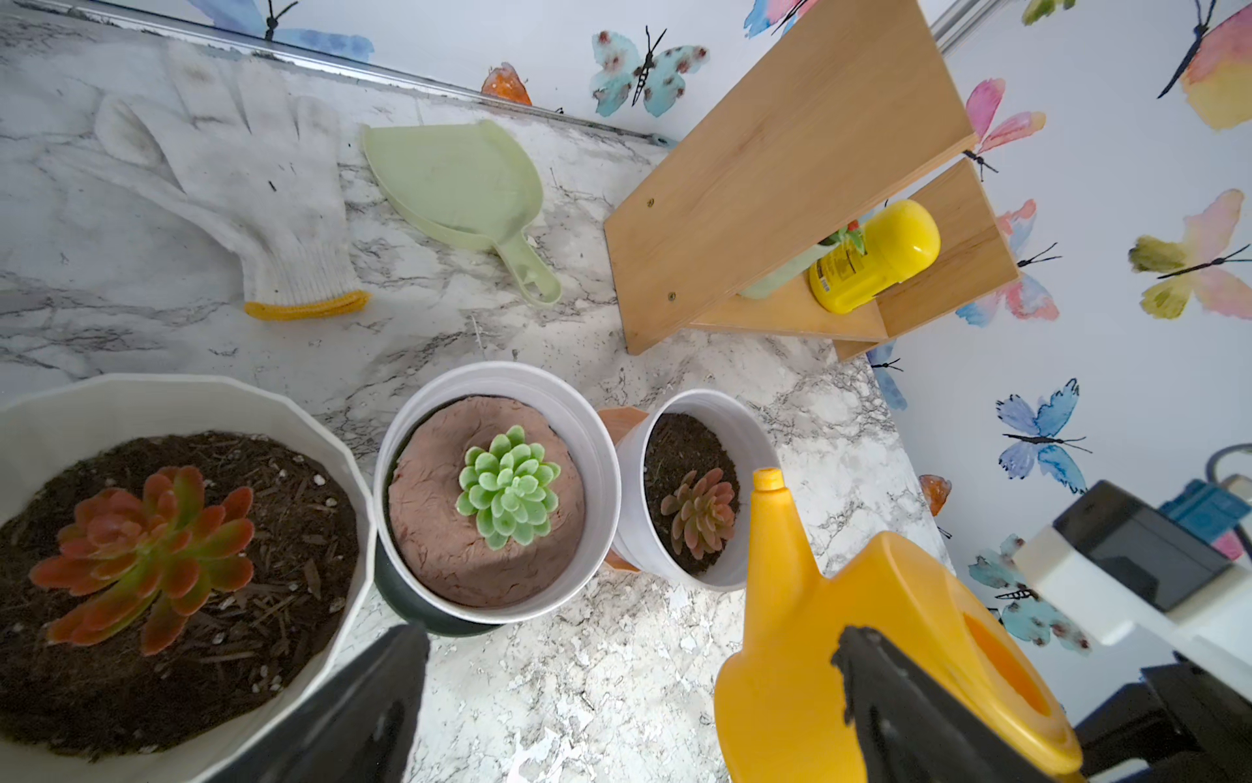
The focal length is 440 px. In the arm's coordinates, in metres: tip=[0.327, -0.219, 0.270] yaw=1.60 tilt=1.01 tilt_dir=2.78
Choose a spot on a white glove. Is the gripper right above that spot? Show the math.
White glove: at (223, 170)
Spot straight below the gripper: (441, 629)
Error right in the image ≈ -0.188 m
Error up in the image ≈ 0.272 m
Image right, in the arm's axes = (cos(yaw), sin(yaw)) = (cos(1.60), sin(1.60)) = (-0.029, 1.000)
Image up, in the arm's axes = (-sin(yaw), cos(yaw)) = (-1.000, -0.029)
Move = error right · image right + error up · image up = -0.188 · (-0.029, 1.000) + 0.272 · (-1.000, -0.029) = (-0.267, -0.196) m
New position = tip + move = (0.327, -0.219) + (-0.267, -0.196) = (0.060, -0.415) m
Distance to move = √((-0.267)² + (-0.196)²) = 0.331 m
Lined up (within 0.02 m)? 0.331 ≥ 0.02, so no
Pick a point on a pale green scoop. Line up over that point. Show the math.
Pale green scoop: at (467, 190)
Spot straight below the gripper: (441, 629)
Error right in the image ≈ -0.035 m, ignoring height (the point only appears right of the landing spot because of the viewpoint)
Error up in the image ≈ 0.341 m
Image right, in the arm's axes = (cos(yaw), sin(yaw)) = (cos(1.60), sin(1.60)) = (-0.029, 1.000)
Image up, in the arm's axes = (-sin(yaw), cos(yaw)) = (-1.000, -0.029)
Move = error right · image right + error up · image up = -0.035 · (-0.029, 1.000) + 0.341 · (-1.000, -0.029) = (-0.340, -0.045) m
New position = tip + move = (0.327, -0.219) + (-0.340, -0.045) = (-0.013, -0.264) m
Distance to move = √((-0.340)² + (-0.045)²) = 0.343 m
Lined up already (within 0.02 m)? 0.343 ≥ 0.02, so no
